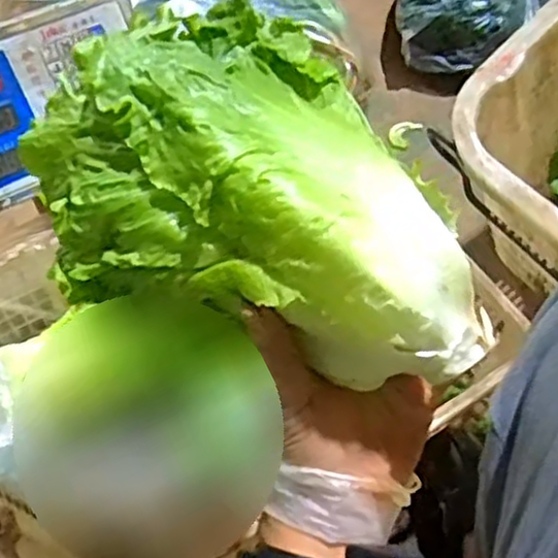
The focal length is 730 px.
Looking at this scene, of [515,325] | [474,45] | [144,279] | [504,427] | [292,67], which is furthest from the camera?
[474,45]

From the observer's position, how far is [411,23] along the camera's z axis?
1101 millimetres

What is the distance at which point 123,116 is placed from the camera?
31.6 cm

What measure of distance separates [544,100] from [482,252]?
9.77 inches

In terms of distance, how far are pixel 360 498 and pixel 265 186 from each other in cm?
15.1

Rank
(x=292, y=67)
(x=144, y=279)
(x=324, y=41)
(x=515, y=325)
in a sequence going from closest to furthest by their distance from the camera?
1. (x=144, y=279)
2. (x=292, y=67)
3. (x=515, y=325)
4. (x=324, y=41)

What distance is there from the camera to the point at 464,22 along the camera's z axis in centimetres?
105.1

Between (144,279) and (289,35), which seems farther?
(289,35)

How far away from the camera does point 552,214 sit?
25.18 inches

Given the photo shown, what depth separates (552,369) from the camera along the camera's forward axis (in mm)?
484

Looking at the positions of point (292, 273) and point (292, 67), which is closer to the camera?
point (292, 273)

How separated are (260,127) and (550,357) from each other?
28.2 centimetres

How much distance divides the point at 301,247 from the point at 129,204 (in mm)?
84

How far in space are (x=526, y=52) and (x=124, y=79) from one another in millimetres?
498

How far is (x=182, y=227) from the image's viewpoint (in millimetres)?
315

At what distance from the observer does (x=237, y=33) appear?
363 mm

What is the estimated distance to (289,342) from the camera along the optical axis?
1.073 feet

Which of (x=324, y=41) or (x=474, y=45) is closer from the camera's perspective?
(x=324, y=41)

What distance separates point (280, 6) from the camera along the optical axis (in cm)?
100.0

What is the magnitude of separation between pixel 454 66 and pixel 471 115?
1.435 ft

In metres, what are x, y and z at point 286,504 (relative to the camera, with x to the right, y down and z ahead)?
(0.004, 0.104, 0.341)

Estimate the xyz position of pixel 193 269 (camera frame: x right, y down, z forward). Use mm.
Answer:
(-37, -4, 318)

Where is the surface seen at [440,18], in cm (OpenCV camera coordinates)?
(24.0, -38.6, 106.2)
